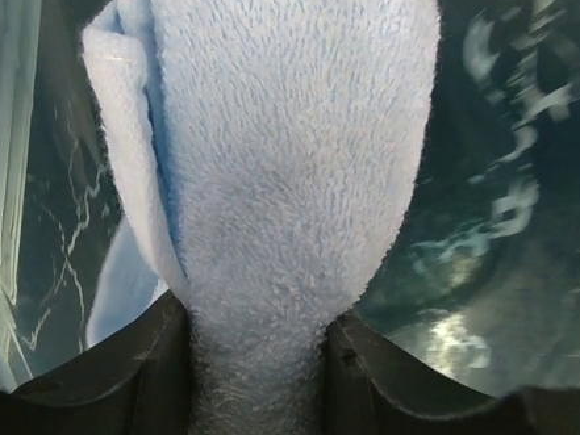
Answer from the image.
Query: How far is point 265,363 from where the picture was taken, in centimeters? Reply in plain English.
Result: From the viewpoint of this photo, point 265,363 is 11.1 cm away.
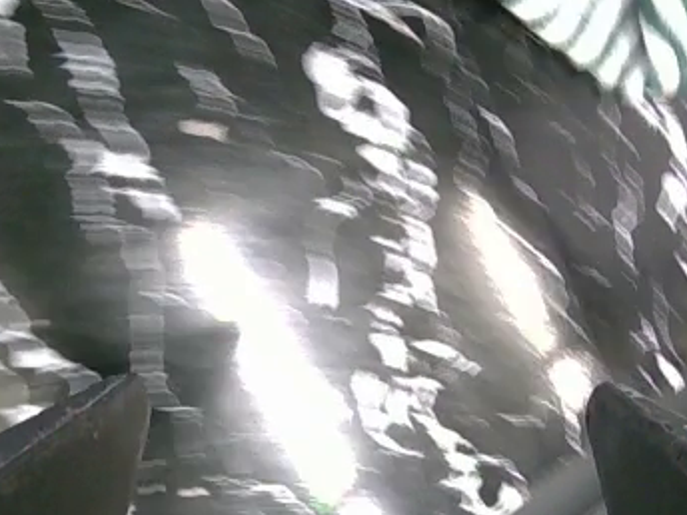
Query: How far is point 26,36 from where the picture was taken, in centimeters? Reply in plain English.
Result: From the viewpoint of this photo, point 26,36 is 27.2 cm away.
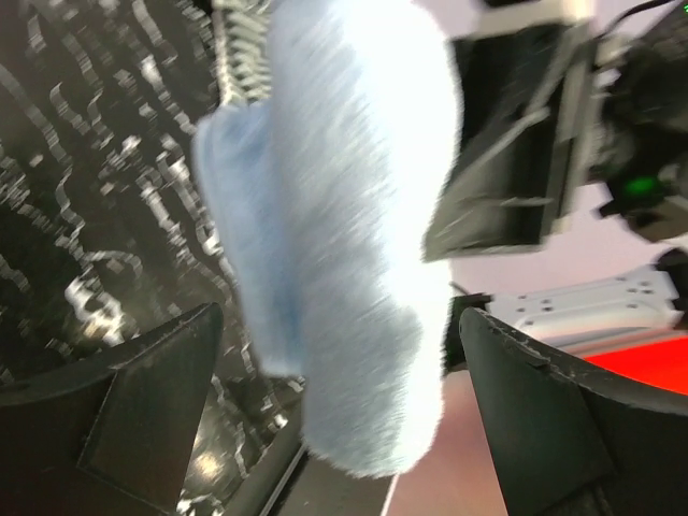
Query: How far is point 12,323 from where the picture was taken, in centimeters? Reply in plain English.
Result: From the viewpoint of this photo, point 12,323 is 24.7 cm away.
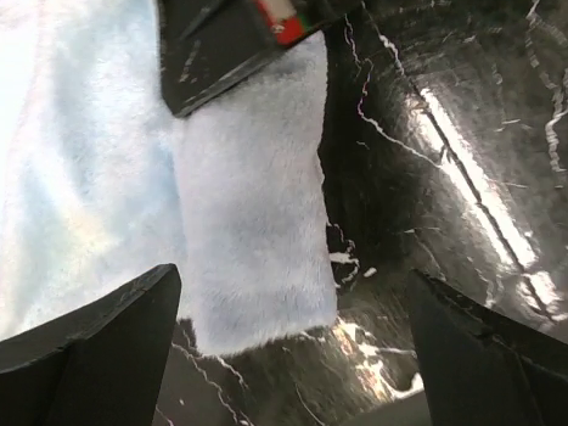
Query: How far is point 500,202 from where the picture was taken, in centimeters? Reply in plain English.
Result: From the viewpoint of this photo, point 500,202 is 20.8 cm away.
